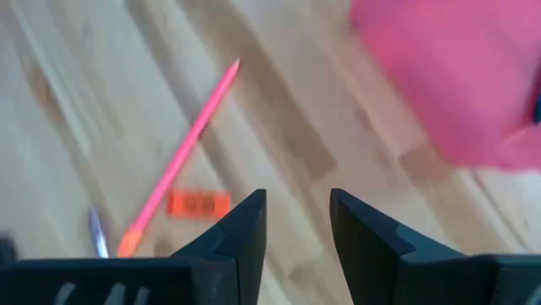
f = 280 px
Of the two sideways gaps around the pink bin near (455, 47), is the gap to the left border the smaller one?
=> No.
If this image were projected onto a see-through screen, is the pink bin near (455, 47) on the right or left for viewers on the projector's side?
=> Right.
